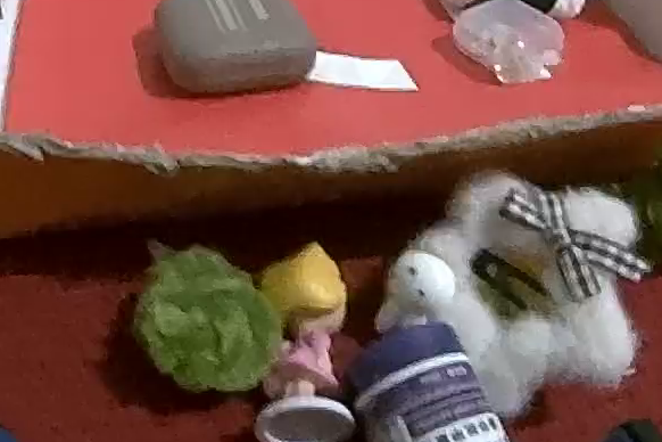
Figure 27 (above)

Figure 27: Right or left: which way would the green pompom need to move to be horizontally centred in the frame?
right
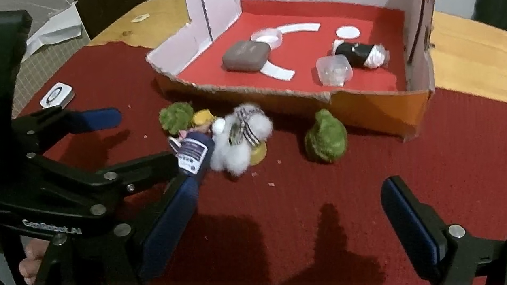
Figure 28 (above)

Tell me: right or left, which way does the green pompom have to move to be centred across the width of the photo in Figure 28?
right
